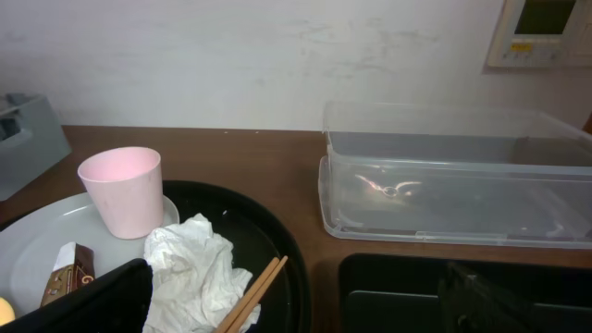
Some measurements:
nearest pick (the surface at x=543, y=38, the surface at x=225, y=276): surface at x=225, y=276
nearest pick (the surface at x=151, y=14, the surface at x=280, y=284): surface at x=280, y=284
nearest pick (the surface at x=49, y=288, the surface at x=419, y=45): surface at x=49, y=288
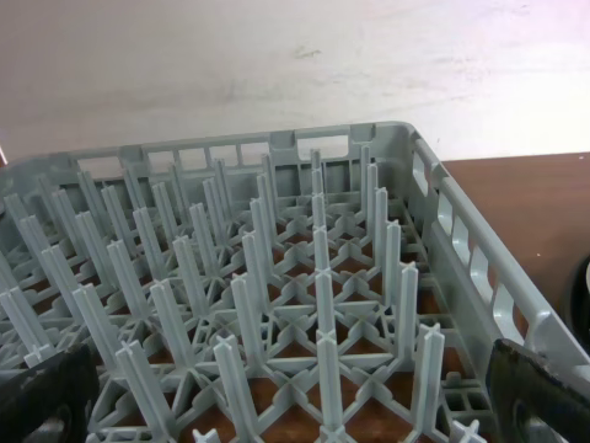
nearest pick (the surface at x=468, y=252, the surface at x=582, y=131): surface at x=468, y=252
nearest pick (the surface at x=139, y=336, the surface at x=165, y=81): surface at x=139, y=336
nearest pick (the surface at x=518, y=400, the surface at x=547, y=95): surface at x=518, y=400
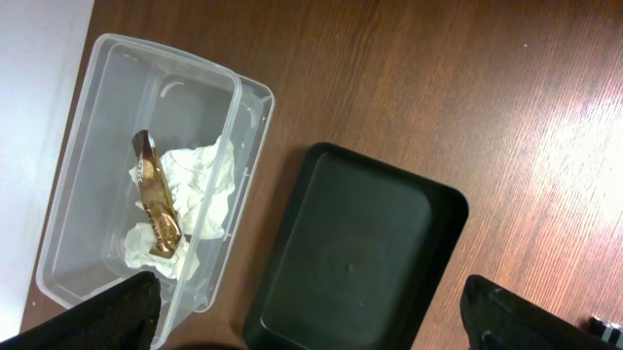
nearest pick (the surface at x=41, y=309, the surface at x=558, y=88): surface at x=558, y=88
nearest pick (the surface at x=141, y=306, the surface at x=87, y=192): surface at x=141, y=306
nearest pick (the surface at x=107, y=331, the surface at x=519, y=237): surface at x=107, y=331
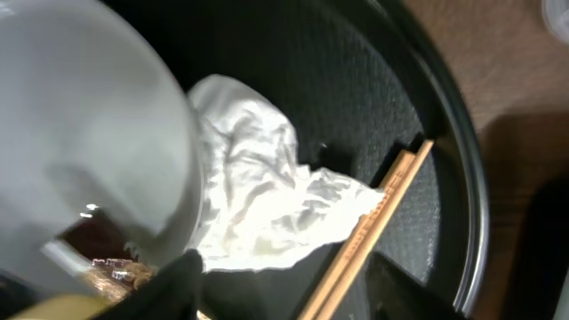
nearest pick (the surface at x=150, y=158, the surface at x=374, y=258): surface at x=374, y=258
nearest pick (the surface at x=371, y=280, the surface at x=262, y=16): surface at x=371, y=280
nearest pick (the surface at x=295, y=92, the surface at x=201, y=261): surface at x=201, y=261
